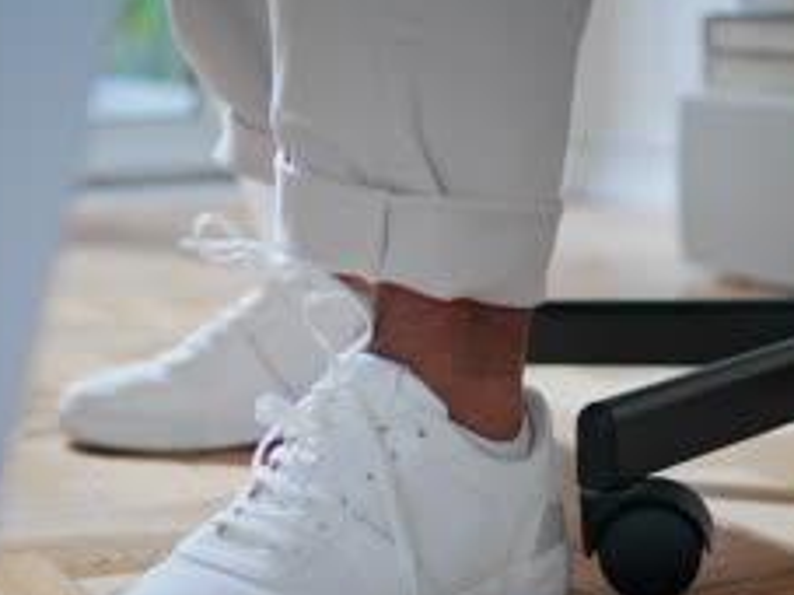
Camera distance of the white sneaker at pixel 341,558?

approx. 5.0 feet

Give me the depth of the white pants cuff at pixel 421,239.

approx. 5.0 feet

